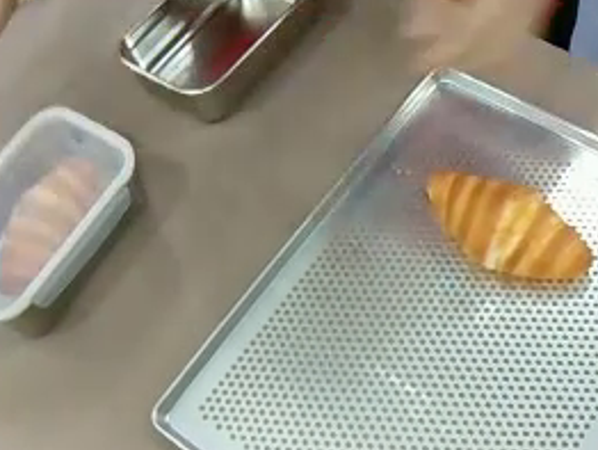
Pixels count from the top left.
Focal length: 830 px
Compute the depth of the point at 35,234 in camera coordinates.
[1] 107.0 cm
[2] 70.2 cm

[2]

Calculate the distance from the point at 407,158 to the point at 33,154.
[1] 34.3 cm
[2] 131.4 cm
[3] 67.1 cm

[1]

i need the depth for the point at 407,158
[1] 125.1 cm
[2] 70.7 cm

[2]

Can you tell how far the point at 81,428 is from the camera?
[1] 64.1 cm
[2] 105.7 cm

[1]

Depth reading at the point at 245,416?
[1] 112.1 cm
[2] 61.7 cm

[2]

